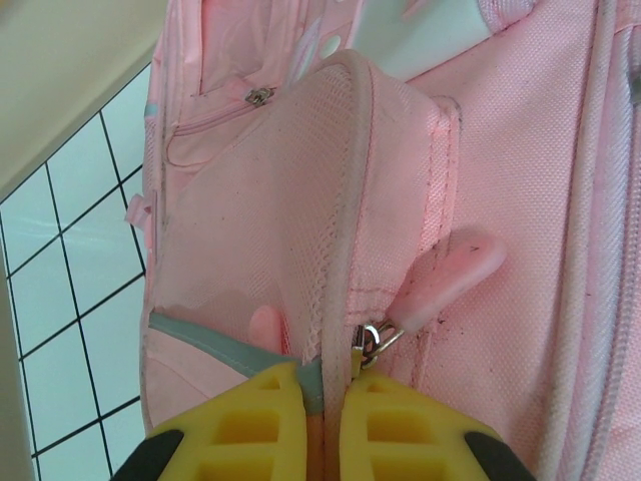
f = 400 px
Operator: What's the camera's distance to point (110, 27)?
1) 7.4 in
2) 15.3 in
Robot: 2
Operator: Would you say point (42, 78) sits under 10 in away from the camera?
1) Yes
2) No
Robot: 2
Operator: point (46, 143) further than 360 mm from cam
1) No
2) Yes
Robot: 2
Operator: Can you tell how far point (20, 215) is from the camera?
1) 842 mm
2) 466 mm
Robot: 2
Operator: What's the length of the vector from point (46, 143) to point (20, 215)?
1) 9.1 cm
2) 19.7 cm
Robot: 1
